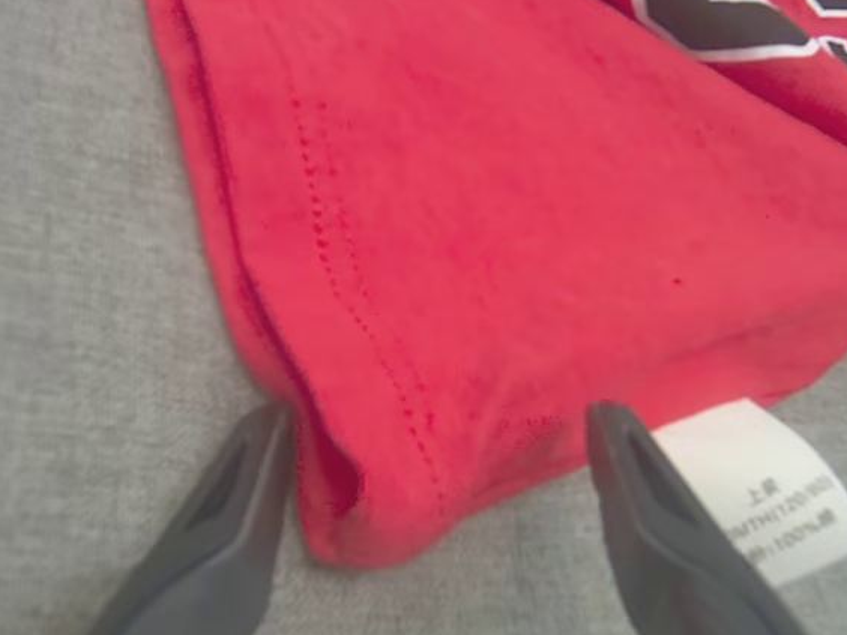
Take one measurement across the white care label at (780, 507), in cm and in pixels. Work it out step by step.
Actual size ≈ 3.1 cm
Endpoints: (708, 410), (825, 566)
Size in pixels = sqrt((825 - 708)^2 + (566 - 410)^2) = 195 px
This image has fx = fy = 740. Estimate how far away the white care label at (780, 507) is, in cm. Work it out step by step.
Distance = focal length * actual size / size in pixels = 740 * 3.1 / 195 = 11.8 cm
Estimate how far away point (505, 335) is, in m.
0.114
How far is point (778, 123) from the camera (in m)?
0.160
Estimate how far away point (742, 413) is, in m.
0.130
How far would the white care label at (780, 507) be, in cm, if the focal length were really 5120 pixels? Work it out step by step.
Distance = focal length * actual size / size in pixels = 5120 * 3.1 / 195 = 81.4 cm
